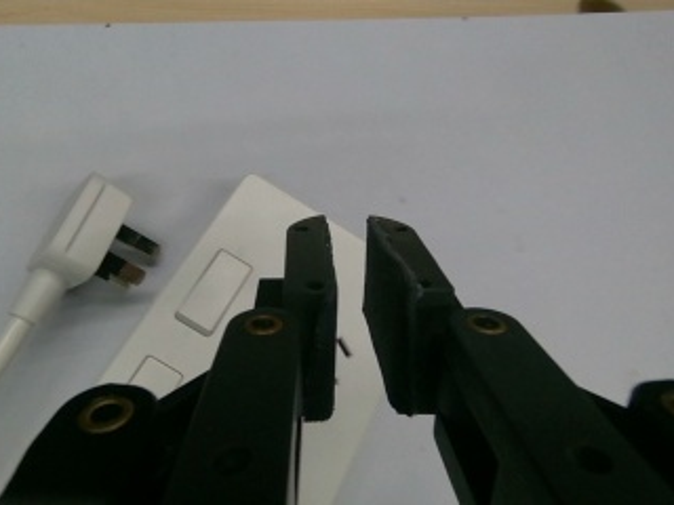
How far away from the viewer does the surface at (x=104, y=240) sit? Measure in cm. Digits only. 14.8
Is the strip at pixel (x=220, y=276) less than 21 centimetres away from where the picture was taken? Yes
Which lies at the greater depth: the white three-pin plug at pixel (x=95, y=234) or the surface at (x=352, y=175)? surface at (x=352, y=175)
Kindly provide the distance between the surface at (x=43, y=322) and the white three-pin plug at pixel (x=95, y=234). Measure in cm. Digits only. 4.6
